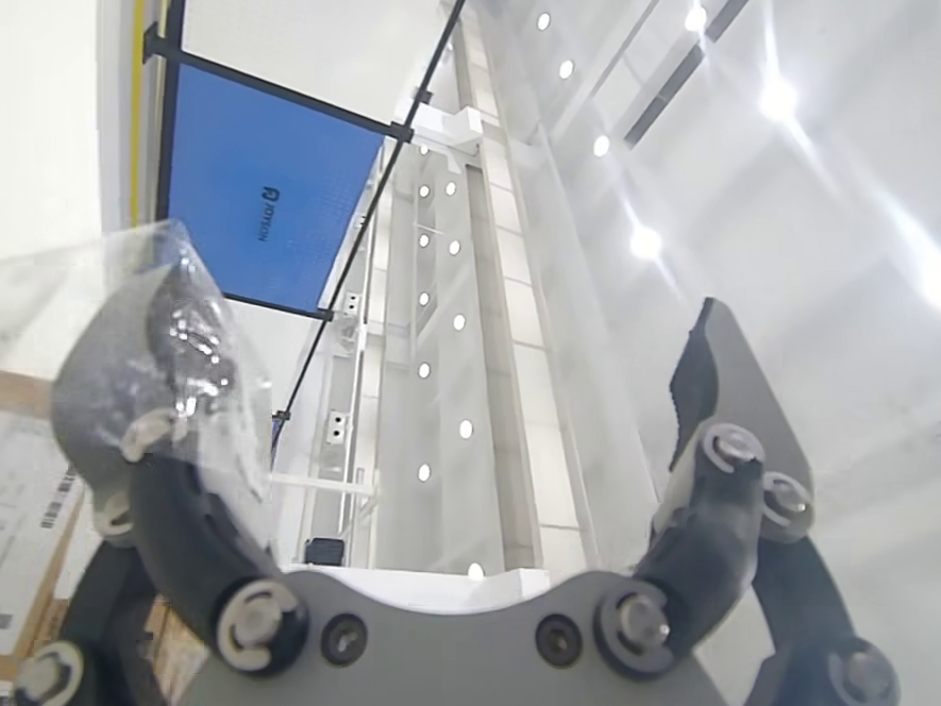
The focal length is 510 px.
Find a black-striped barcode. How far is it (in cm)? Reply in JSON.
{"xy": [56, 506], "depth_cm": 22.0}
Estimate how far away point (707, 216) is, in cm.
491.1
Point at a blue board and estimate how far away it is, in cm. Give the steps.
Position in the image: (269, 175)
Edge pixels: (171, 166), (347, 228)
Size in pixels = √((347 - 171)² + (228 - 166)²) = 187 px
True size ≈ 94.5 cm
Distance from the camera = focal length · true size / size in pixels = 510 · 94.5 / 187 = 257.7 cm
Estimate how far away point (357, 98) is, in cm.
232.3
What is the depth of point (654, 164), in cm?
549.3
